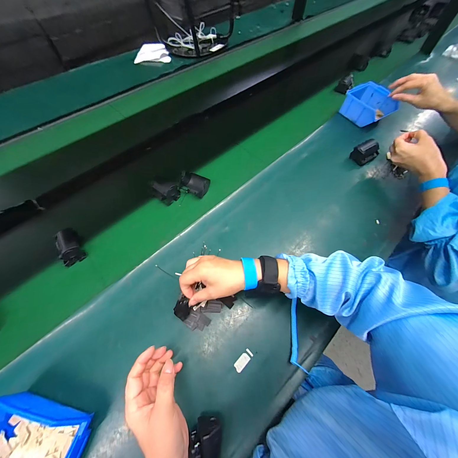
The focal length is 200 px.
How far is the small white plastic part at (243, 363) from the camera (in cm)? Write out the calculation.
Edge pixels: (248, 354), (235, 370)
Actual size ≈ 3.4 cm
Size in pixels = √((248 - 235)² + (370 - 354)²) = 21 px
Depth = focal length × actual size / size in pixels = 200 × 3.4 / 21 = 32.4 cm
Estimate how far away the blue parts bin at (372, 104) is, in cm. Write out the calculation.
Edge pixels: (344, 117), (389, 90)
Actual size ≈ 17.3 cm
Size in pixels = √((389 - 344)² + (117 - 90)²) = 52 px
Depth = focal length × actual size / size in pixels = 200 × 17.3 / 52 = 66.5 cm
